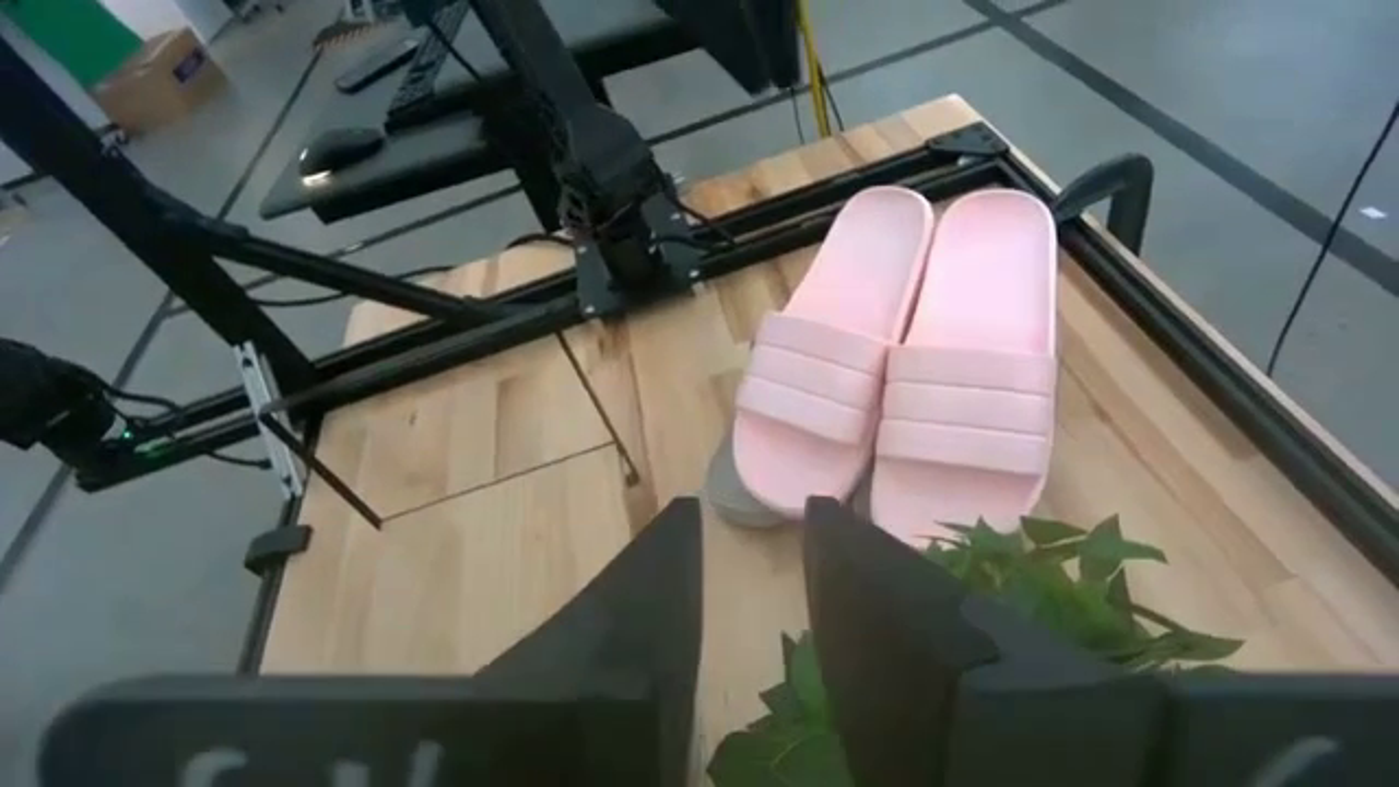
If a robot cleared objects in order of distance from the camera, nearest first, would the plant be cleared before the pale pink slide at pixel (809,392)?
yes

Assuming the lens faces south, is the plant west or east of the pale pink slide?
west

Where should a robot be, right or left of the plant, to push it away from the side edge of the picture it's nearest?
right

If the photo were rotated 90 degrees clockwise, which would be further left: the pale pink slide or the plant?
the plant

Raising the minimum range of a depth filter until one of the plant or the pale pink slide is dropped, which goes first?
the plant

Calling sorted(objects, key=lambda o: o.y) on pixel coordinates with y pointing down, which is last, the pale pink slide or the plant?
the plant

